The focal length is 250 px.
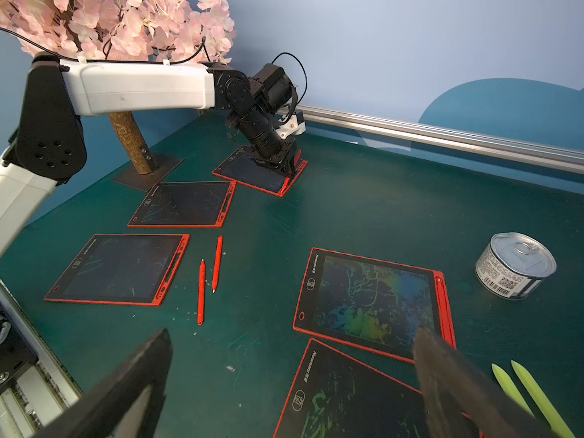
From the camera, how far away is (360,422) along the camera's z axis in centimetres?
31.2

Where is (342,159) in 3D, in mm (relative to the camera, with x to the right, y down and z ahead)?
(138, -155, 672)

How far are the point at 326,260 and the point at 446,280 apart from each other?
20.1 centimetres

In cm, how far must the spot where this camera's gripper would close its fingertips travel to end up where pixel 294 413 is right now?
28.8

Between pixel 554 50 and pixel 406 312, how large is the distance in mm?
515

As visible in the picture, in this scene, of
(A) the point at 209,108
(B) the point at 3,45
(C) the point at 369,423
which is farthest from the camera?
(B) the point at 3,45

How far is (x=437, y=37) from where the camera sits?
0.49 metres

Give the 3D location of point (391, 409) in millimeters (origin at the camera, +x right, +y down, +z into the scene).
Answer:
(122, 218, 318)

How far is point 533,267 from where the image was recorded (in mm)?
364

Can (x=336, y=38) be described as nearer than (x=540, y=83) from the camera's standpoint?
No

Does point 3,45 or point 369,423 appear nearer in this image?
point 369,423

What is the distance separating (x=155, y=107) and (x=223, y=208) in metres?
0.26

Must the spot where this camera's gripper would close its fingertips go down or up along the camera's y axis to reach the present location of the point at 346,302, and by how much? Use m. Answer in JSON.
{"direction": "down", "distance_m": 0.080}

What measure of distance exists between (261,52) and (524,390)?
2.737 ft

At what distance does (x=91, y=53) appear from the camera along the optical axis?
41.7 cm

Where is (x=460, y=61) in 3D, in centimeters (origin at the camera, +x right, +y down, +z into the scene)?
(34.9, -30.6, 50.1)

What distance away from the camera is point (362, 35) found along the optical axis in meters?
0.55

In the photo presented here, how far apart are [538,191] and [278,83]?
0.60 m

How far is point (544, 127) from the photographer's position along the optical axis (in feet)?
1.65

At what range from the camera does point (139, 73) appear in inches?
12.26

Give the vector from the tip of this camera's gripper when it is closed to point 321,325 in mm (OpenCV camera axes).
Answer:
(47, 106, 291)

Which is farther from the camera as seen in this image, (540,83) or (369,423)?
(540,83)

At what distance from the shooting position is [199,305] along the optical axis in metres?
0.42

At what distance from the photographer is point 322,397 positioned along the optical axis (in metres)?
0.33

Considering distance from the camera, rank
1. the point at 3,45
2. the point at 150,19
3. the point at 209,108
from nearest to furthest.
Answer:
the point at 209,108 < the point at 150,19 < the point at 3,45

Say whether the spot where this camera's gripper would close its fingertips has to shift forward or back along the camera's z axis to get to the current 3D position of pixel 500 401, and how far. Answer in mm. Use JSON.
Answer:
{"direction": "back", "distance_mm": 32}

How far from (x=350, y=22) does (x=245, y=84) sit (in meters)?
0.34
